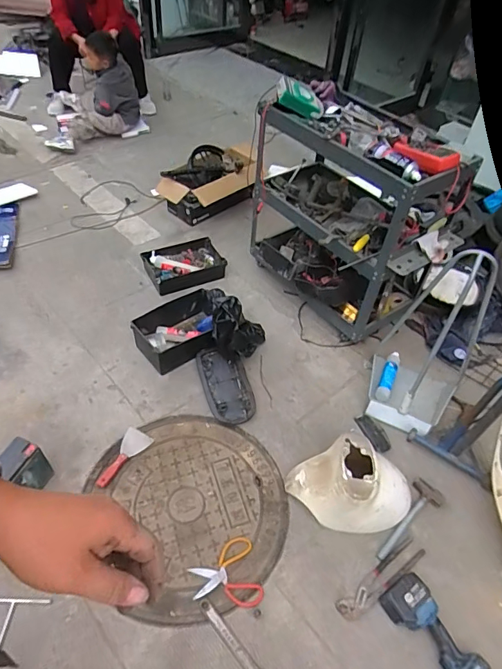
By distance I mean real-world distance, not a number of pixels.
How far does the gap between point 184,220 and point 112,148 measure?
67.9cm

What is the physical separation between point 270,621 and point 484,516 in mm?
684

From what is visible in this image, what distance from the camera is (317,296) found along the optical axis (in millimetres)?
1593

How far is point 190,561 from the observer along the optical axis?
1.159 metres

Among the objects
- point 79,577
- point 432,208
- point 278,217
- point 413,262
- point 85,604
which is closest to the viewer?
point 79,577

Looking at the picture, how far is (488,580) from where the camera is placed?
1.189m

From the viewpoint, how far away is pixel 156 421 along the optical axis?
1.413 meters

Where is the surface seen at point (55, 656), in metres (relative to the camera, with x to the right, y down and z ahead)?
(-0.445, 0.731, 1.010)

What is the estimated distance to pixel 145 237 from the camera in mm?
1964

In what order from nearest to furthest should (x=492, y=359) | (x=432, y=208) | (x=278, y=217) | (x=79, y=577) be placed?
(x=79, y=577) → (x=492, y=359) → (x=278, y=217) → (x=432, y=208)

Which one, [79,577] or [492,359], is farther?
[492,359]

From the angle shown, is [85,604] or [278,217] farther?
[278,217]

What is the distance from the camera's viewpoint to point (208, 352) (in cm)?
153.2

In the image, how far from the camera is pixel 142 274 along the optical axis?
178.8cm

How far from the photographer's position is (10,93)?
235.7cm

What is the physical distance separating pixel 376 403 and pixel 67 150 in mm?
1851

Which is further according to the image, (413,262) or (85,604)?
(413,262)

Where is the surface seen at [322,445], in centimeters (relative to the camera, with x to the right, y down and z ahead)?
(22.4, 35.0, 140.2)

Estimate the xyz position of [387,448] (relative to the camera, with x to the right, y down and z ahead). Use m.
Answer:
(0.434, 0.362, 1.411)

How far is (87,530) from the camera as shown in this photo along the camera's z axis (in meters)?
0.307

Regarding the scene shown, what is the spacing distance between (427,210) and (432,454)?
127.1 cm

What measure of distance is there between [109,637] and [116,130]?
2.207 metres

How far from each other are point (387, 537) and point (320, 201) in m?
1.146
